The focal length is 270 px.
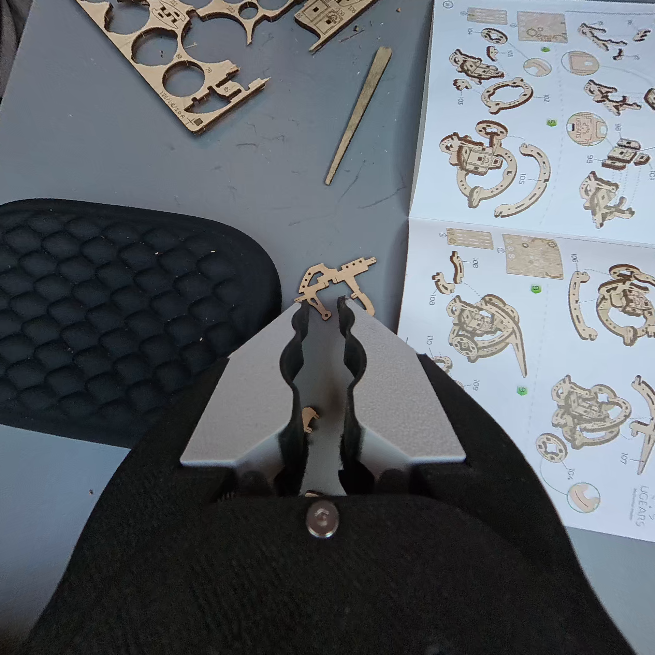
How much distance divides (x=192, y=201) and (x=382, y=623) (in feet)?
0.643

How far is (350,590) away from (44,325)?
0.612 feet

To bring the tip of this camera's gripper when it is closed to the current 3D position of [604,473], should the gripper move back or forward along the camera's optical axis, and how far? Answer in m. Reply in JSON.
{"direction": "back", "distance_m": 0.019}

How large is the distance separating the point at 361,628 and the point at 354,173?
0.604 feet

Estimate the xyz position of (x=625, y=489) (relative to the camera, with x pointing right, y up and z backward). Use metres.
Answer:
(0.145, -0.079, -0.134)

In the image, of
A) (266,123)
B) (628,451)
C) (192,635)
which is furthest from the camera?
(266,123)

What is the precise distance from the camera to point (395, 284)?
15.5 centimetres

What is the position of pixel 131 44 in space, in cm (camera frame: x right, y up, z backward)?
(-12.4, 17.9, -17.4)

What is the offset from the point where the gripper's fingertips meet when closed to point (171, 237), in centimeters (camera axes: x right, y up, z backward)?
(-8.0, 3.4, 0.9)

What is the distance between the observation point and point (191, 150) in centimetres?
17.1

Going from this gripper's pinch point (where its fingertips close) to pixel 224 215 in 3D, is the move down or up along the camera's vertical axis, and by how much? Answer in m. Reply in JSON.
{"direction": "up", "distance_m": 0.054}

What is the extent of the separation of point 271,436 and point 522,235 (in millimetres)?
165

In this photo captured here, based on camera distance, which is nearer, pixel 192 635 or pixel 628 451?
pixel 192 635

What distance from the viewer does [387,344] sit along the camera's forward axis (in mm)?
101

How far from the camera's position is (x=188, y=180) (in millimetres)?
169

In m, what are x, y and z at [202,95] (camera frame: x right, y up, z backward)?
(-0.076, 0.141, -0.167)

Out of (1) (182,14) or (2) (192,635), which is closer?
(2) (192,635)

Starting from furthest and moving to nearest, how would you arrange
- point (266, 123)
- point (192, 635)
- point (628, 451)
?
point (266, 123), point (628, 451), point (192, 635)

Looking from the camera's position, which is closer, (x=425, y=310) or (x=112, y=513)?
(x=112, y=513)

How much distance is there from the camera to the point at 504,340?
0.140m

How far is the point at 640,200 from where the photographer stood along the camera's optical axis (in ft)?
0.464

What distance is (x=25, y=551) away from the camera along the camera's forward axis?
0.480 feet

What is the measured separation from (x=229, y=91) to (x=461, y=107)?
0.446 feet

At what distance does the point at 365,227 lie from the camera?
0.524ft

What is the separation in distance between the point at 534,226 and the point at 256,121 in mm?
175

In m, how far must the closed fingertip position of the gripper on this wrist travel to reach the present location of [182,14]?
0.210

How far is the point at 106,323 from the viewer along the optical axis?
142mm
